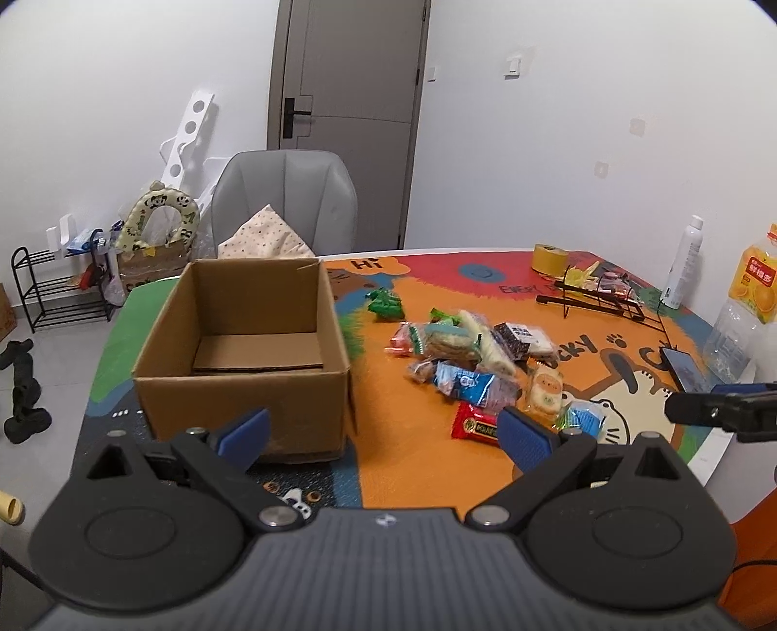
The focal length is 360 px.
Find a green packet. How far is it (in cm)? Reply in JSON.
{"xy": [386, 304], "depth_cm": 47.1}
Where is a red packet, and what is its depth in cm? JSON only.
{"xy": [474, 425], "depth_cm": 30.8}
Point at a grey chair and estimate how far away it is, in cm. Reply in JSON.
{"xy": [287, 204], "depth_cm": 110.0}
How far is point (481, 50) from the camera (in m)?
1.258
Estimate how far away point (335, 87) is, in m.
1.640
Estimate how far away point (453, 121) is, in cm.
158.3
